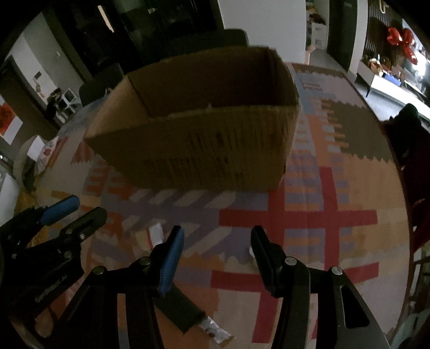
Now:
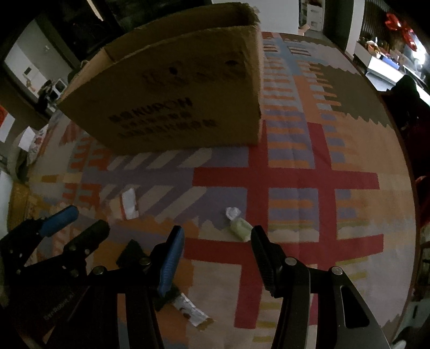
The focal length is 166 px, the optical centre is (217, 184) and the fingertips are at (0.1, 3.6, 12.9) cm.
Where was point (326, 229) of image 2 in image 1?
[329, 261]
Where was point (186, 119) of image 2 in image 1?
[218, 171]
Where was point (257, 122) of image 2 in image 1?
[280, 176]
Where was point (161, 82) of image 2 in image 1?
[203, 142]
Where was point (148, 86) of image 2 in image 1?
[190, 144]
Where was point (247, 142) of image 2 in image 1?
[268, 188]
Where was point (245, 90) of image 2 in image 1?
[277, 156]
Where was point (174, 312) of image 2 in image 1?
[200, 333]
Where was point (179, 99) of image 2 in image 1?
[217, 157]
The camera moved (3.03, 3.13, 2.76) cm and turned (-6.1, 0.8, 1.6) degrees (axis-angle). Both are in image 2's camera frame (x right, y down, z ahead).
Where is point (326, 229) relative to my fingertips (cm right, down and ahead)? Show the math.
Match in image 1: (329, 261)
Lens distortion: too large to triangulate
Depth ≈ 15.6 cm
Right of the camera ≈ 12.5 cm
Down from the camera ≈ 5.1 cm
Offset = (right, down, depth) - fingertips = (12.5, 5.1, 15.6) - (0.1, 3.6, 12.9) = (12.4, 1.5, 2.7) cm
If I closed now, would that point be between the fingertips? no
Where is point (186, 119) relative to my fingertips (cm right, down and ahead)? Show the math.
Match in image 1: (218, 171)
Lens distortion: too large to triangulate
Depth ≈ 15.9 cm
Right of the camera ≈ -3.2 cm
Down from the camera ≈ -6.7 cm
Offset = (right, down, depth) - fingertips = (-3.2, -6.7, 15.9) - (0.1, 3.6, 12.9) = (-3.3, -10.3, 3.0) cm
If I closed now, would that point be between the fingertips? no
